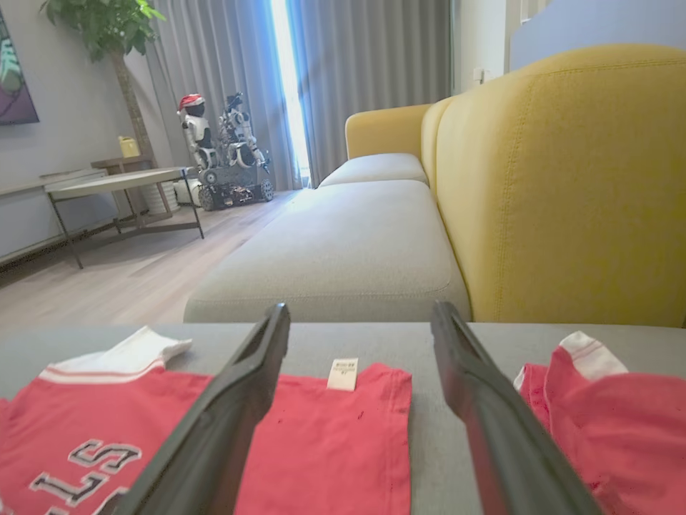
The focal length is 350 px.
Query: depth check: the point at 572,258 vs the point at 335,35, which is farther
Options: the point at 572,258 | the point at 335,35
Result: the point at 335,35
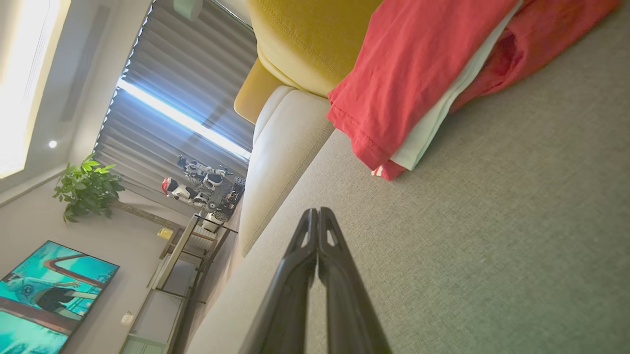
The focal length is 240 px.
Query: depth check: the point at 73,81 vs the point at 526,215, which is farther
Options: the point at 73,81 | the point at 526,215
Result: the point at 73,81
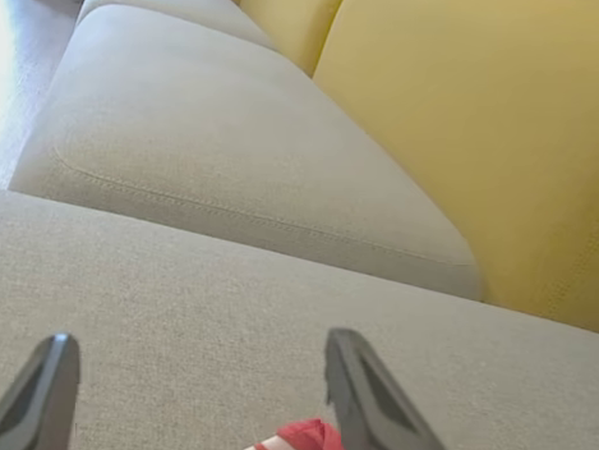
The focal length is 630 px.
Query: depth check: the point at 7,63 vs the point at 40,230, which is farther
Options: the point at 7,63 | the point at 40,230
Result: the point at 7,63
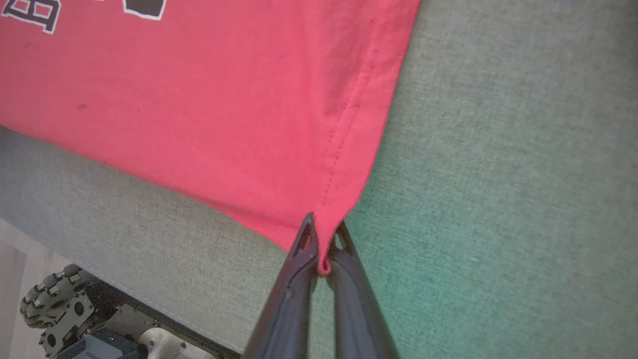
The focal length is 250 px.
Query: depth check: the point at 306,104 vs the point at 161,263, which is farther
Options: the point at 306,104 | the point at 161,263
Result: the point at 161,263
